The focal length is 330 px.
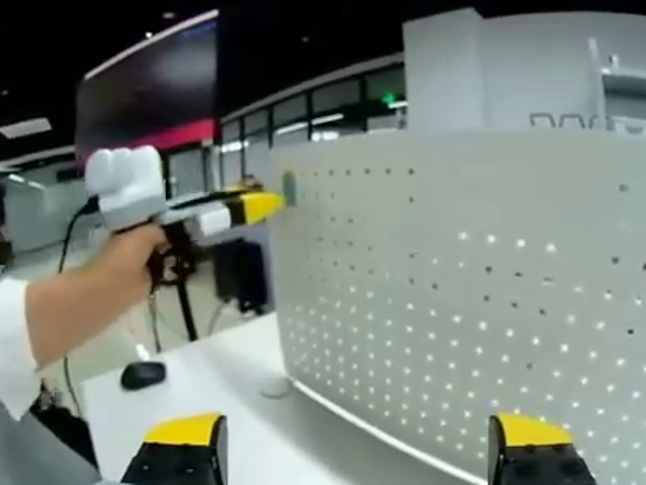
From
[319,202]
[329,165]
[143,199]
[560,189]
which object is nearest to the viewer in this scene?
[560,189]

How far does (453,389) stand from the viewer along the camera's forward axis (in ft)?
0.92

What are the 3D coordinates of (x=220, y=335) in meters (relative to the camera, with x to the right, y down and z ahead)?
(-0.233, 0.204, 0.690)

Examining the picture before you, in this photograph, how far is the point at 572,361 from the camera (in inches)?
7.43

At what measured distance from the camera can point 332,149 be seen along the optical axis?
34.5 cm

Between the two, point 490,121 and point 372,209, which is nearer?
point 372,209

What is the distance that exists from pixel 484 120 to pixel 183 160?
441.9 cm

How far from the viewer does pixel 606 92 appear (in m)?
1.50

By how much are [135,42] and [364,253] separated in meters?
0.88

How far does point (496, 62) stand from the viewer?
7.387 ft

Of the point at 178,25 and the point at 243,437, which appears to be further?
the point at 178,25

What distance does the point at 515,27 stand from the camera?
201.9 centimetres

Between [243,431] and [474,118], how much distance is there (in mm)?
2711

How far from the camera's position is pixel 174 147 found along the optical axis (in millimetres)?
698

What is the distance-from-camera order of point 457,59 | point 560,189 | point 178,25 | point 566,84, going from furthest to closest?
1. point 457,59
2. point 566,84
3. point 178,25
4. point 560,189

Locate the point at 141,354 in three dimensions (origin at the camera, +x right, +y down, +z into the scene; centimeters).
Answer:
(-143.6, 83.1, 217.0)

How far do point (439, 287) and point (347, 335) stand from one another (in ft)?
0.48

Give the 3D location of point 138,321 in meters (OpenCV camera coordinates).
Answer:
(-1.799, 0.721, 2.744)

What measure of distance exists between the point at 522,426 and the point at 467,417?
0.24 meters

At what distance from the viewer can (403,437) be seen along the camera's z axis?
342 millimetres

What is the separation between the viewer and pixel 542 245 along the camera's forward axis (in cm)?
20.1

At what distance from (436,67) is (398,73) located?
115.0 cm
